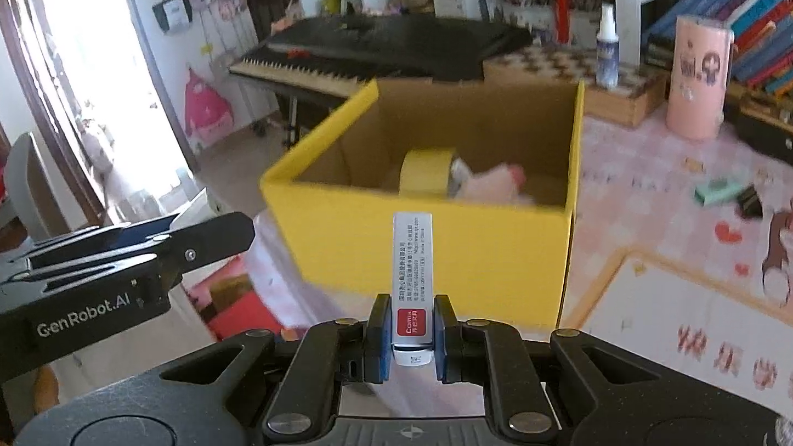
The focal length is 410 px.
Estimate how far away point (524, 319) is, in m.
0.295
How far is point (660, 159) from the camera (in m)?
0.441
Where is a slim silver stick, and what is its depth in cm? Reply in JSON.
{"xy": [412, 281], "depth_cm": 13.2}
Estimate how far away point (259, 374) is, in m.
0.075
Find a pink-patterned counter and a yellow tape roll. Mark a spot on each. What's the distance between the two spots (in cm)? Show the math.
Pink-patterned counter: pixel (671, 281), depth ≈ 30.0 cm
Yellow tape roll: pixel (424, 170), depth ≈ 35.3 cm
Gap across the image ≈ 23.5 cm
Depth gap = 35.3 - 30.0 = 5.3 cm
Distance = √(gap across the image² + depth gap²) = √(23.5² + 5.3²) = 24.1 cm
